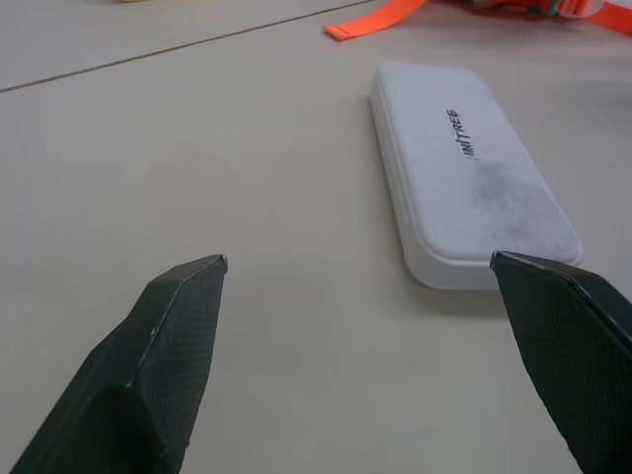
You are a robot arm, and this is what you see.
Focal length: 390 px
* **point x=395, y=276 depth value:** 17.3 cm
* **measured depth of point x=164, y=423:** 6.1 cm
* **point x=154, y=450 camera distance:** 6.0 cm
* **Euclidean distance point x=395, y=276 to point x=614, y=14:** 39.9 cm
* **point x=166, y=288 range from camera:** 7.1 cm
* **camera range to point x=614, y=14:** 37.2 cm
